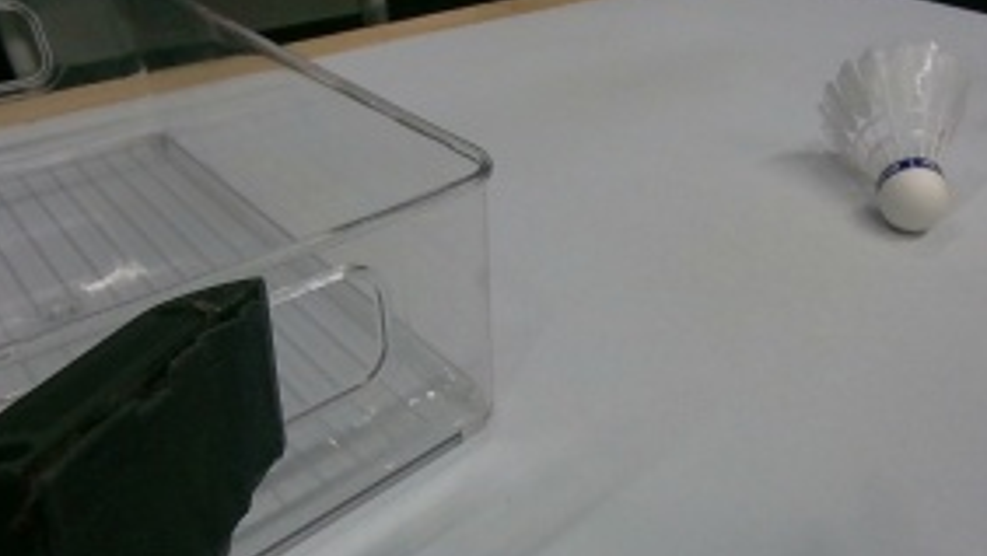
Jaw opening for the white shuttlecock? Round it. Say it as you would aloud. Five centimetres.
